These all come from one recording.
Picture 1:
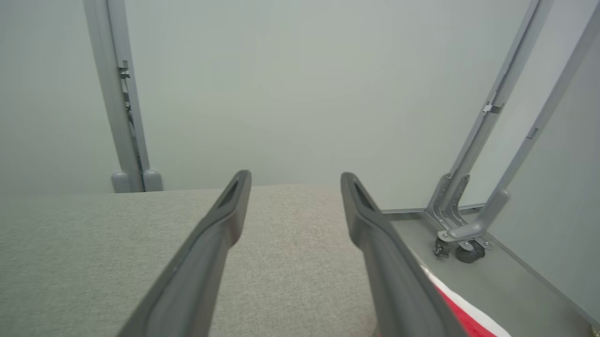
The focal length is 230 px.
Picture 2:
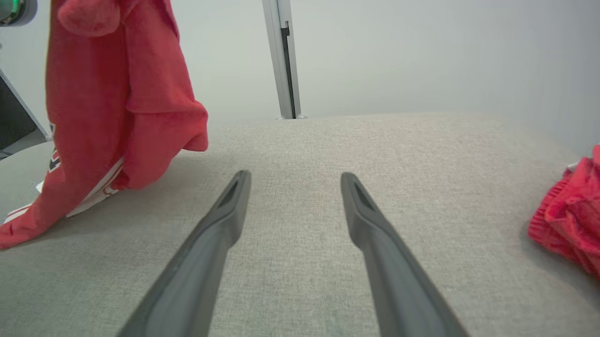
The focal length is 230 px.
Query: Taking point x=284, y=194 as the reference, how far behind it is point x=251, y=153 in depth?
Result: 7.3 cm
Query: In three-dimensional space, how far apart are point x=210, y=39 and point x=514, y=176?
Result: 69.9 cm
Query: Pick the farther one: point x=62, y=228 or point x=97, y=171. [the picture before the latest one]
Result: point x=97, y=171
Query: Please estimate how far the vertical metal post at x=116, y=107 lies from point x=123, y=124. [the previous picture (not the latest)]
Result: 3.7 cm
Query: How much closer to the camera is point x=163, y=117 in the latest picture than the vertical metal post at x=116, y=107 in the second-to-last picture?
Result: 27.4 cm
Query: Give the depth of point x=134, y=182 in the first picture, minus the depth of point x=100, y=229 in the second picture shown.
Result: 33.5 cm
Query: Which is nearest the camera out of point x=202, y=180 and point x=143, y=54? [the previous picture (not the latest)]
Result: point x=143, y=54
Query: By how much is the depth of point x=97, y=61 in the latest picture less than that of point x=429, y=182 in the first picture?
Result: 62.1 cm
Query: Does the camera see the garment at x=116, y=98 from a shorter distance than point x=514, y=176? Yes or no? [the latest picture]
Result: yes
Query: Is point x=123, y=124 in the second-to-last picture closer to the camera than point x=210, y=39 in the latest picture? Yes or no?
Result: yes
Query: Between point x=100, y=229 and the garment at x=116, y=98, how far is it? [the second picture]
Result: 14.0 cm
